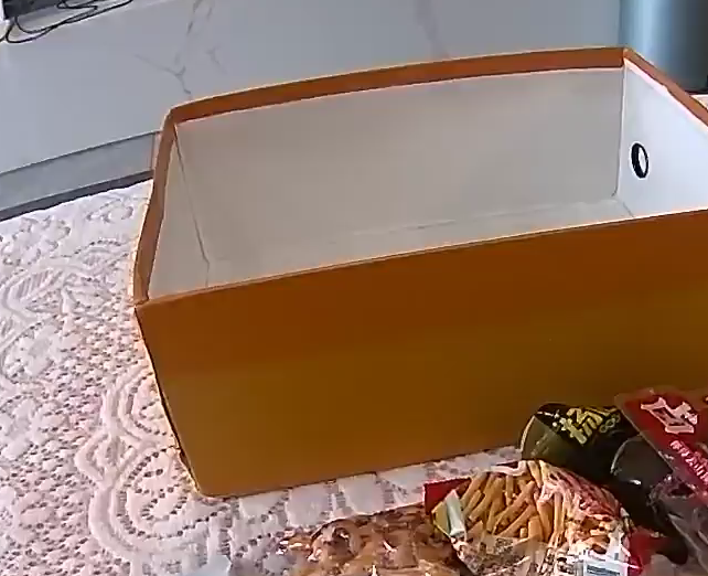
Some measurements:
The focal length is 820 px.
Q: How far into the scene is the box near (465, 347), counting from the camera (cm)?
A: ~34.2 cm
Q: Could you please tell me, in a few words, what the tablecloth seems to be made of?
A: Lace-like fabric
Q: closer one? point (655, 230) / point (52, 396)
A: Point (655, 230)
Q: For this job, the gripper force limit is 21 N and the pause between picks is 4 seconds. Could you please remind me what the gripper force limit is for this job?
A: The gripper force limit for this job is 21 N.
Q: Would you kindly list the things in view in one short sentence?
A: I can see an open box, a lacy tablecloth, several packaged snacks, a dark cylindrical container, and some cables in the background.
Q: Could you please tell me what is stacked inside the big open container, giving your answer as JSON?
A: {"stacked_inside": null, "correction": "Nothing can be seen stacked inside; the visible interior looks empty."}
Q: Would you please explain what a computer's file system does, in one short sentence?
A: A file system organises how data is stored, named and retrieved on a storage device.
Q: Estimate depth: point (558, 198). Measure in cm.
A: ~54.8 cm
